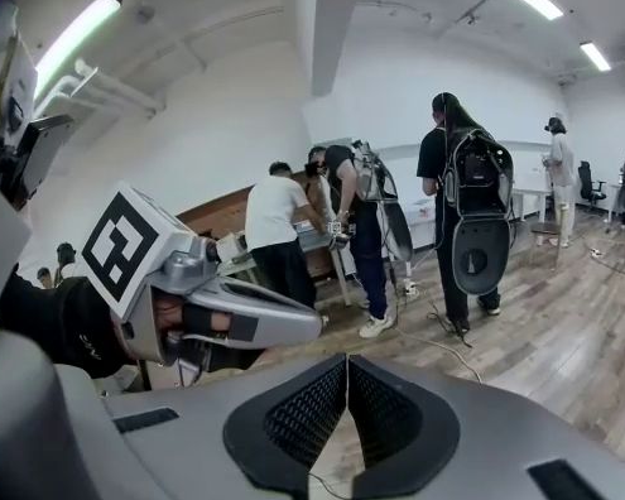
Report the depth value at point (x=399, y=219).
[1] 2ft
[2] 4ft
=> [2] 4ft
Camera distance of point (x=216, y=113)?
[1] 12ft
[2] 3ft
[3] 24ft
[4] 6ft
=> [4] 6ft
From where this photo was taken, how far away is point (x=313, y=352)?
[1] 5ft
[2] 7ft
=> [1] 5ft
